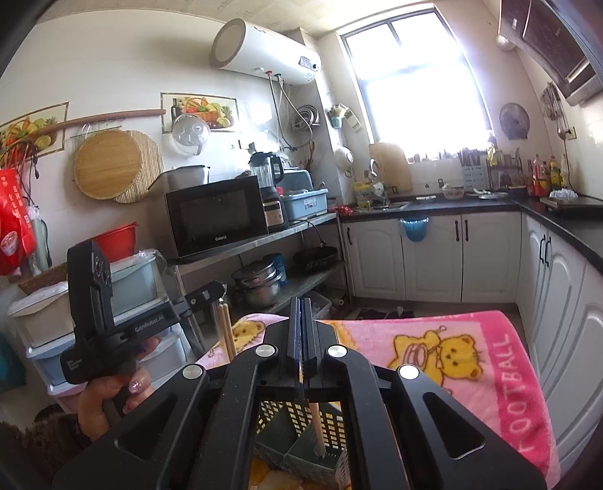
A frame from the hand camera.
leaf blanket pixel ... not visible
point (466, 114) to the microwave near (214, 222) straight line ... 6.7 feet
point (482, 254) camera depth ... 3.5 feet
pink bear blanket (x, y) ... (433, 346)
